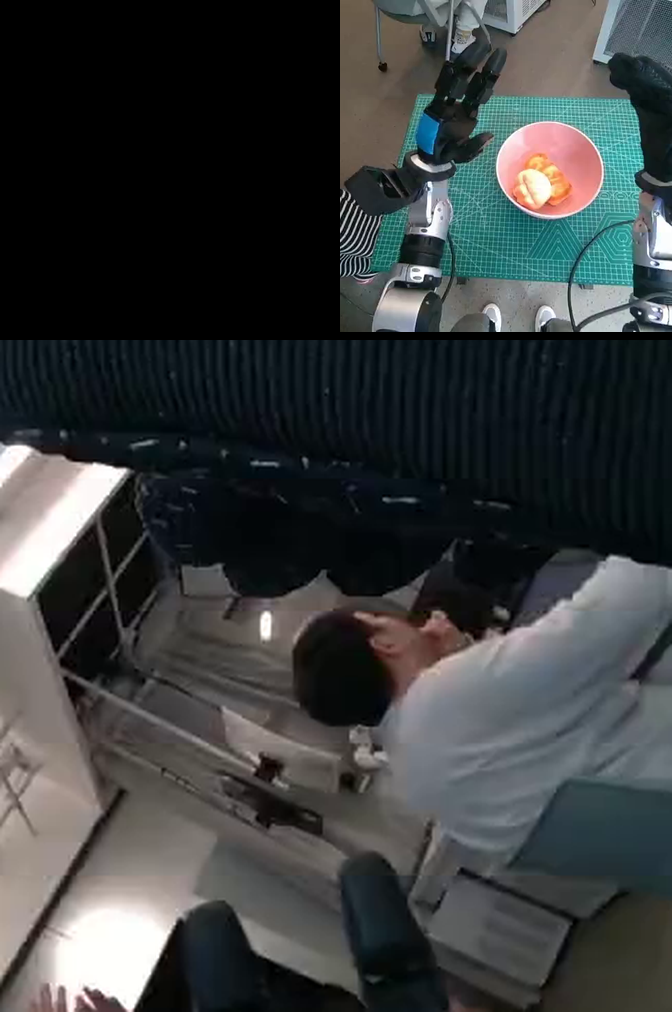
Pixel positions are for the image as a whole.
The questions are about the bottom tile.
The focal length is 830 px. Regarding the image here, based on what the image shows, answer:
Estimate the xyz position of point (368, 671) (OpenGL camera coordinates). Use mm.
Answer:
(54, 7, -1419)

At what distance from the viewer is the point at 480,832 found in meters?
1.324

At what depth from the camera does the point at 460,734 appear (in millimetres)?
1272

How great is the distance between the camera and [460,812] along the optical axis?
1.322 meters

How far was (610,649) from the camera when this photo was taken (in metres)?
1.213

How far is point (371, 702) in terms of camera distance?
4.701 ft

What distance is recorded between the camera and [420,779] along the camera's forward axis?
1.333 metres

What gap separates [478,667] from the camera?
125.3cm

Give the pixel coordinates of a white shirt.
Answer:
[524,727]

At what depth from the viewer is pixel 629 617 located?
1.200 m
